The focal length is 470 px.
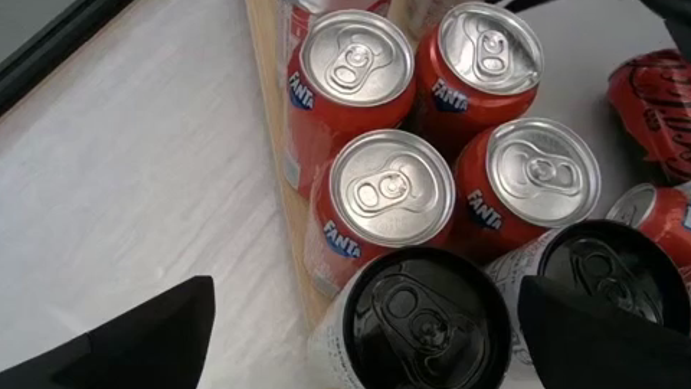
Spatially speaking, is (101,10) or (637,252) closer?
(637,252)

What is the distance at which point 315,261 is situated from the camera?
0.803 ft

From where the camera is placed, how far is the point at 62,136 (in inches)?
13.94

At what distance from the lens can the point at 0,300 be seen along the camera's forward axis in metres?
0.304

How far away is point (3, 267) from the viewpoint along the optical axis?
0.312 m

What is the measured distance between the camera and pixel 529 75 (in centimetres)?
23.1

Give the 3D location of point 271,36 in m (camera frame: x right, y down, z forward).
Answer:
(-0.058, -0.122, 0.365)

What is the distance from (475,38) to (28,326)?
13.12 inches

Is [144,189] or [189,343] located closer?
[189,343]

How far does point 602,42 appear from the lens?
1.549ft

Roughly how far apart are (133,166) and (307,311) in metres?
0.180

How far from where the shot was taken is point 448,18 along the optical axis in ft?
0.774

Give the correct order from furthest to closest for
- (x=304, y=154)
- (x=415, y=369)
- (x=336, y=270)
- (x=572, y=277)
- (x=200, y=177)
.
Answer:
(x=200, y=177) → (x=304, y=154) → (x=336, y=270) → (x=572, y=277) → (x=415, y=369)

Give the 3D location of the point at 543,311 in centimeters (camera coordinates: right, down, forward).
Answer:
(4.0, 2.4, 9.6)

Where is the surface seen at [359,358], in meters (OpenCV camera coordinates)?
(0.004, 0.050, 0.142)

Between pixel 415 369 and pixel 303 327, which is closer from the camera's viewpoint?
pixel 415 369

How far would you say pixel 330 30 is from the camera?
0.739 feet

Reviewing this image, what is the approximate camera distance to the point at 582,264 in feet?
0.544

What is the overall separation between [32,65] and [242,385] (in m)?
0.299

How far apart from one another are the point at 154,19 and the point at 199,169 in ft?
0.496

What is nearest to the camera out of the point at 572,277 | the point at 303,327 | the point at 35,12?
the point at 572,277

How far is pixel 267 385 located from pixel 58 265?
17.2 centimetres
